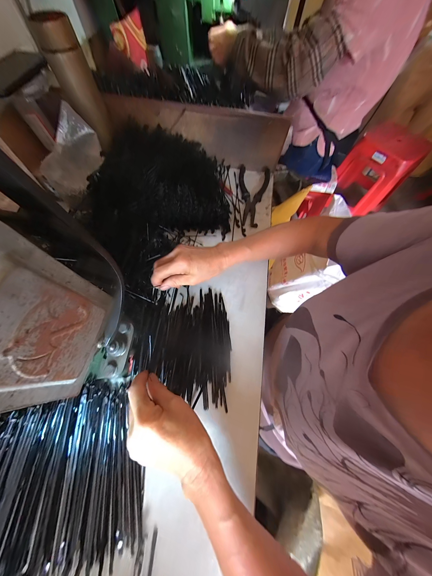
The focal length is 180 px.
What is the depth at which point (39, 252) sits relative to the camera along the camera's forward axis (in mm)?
107

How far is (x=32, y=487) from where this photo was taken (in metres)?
0.22

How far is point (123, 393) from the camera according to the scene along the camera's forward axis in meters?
0.27

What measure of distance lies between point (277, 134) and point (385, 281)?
0.40 meters

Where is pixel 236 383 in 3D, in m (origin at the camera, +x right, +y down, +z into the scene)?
(0.032, 0.153, 0.289)

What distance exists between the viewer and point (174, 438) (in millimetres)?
172

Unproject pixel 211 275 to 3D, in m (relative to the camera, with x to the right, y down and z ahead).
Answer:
(-0.007, -0.020, 0.284)

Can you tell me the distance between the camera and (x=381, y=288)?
0.636 ft

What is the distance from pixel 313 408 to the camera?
0.680ft

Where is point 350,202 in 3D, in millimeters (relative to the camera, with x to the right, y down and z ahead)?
(1018, -642, 1369)

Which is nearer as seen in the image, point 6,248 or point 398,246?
point 6,248

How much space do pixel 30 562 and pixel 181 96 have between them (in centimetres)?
92.0

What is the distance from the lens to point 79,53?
314 millimetres

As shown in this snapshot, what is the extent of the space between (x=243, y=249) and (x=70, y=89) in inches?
17.67

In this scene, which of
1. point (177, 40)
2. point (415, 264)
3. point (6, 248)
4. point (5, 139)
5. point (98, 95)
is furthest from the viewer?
point (177, 40)

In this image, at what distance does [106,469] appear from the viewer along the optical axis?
9.41 inches

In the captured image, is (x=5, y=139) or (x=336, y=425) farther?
(x=5, y=139)

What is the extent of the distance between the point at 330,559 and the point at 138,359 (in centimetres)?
61.2

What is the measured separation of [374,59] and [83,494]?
3.502ft

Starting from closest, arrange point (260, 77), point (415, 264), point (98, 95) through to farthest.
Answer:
point (415, 264) < point (98, 95) < point (260, 77)

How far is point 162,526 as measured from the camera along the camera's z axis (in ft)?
0.76

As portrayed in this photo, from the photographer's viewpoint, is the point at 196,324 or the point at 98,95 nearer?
the point at 196,324

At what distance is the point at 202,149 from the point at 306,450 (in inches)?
23.55
